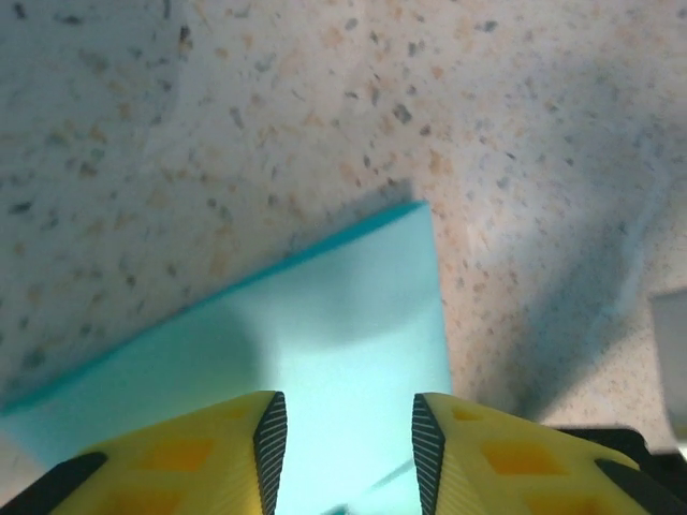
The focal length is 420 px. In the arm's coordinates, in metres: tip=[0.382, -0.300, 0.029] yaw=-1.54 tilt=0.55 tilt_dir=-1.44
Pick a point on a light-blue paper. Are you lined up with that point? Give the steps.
Light-blue paper: pixel (337, 327)
Spot straight below the gripper: (317, 370)
Offset right in the image ≈ 0.005 m
Offset up in the image ≈ 0.011 m
Image right, in the arm's axes = (cos(yaw), sin(yaw)) = (cos(-1.54), sin(-1.54)) = (0.031, -1.000)
Image up, in the arm's axes = (-sin(yaw), cos(yaw)) = (1.000, 0.031)
Move = offset right × image right + offset up × image up = 0.005 × (0.031, -1.000) + 0.011 × (1.000, 0.031) = (0.011, -0.005) m
Goal = tip + move = (0.382, -0.300) + (0.011, -0.005) = (0.393, -0.305) m
Length of the move = √(0.011² + (-0.005)²) = 0.012 m
Lined up (within 0.02 m)? 0.012 < 0.02, so yes
